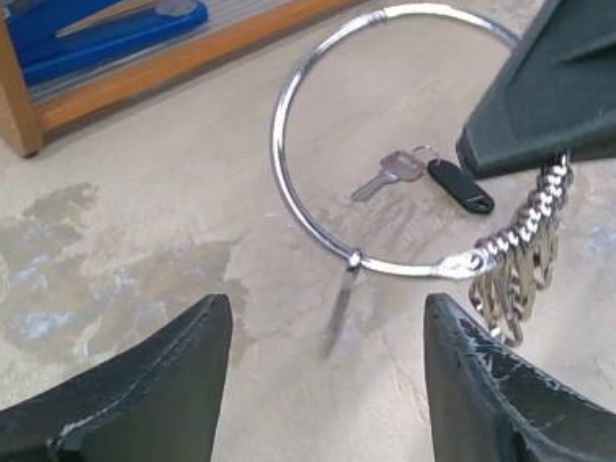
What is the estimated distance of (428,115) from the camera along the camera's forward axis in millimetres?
409

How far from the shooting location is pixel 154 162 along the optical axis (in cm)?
36.8

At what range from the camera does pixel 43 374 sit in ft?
0.91

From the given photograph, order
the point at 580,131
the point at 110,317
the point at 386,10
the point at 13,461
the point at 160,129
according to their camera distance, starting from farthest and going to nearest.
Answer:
the point at 386,10 > the point at 160,129 > the point at 110,317 > the point at 580,131 > the point at 13,461

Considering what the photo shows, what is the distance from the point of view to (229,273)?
317mm

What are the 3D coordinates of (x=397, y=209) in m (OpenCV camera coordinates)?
(0.050, -0.012, 0.351)

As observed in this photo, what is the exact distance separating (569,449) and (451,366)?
0.136 feet

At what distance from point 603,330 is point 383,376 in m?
0.11

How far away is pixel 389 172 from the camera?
1.217ft

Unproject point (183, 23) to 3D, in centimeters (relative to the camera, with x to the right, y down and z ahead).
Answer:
(-8.5, -14.2, 43.8)

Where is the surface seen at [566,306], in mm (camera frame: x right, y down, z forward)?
(130, 38, 311)

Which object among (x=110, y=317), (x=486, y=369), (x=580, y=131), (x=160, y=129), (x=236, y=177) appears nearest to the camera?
(x=486, y=369)

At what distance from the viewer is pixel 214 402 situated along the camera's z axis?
13.4 cm

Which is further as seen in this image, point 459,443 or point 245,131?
point 245,131

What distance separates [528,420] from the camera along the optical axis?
79 millimetres

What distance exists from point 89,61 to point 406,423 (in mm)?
296

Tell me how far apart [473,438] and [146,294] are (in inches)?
9.38

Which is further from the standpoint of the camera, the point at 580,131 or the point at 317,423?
the point at 317,423

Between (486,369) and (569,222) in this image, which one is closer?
(486,369)

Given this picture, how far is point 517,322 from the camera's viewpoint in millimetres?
183

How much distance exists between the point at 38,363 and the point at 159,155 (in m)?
0.14

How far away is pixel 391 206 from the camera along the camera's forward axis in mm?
352

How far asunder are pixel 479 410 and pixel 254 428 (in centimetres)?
19.2
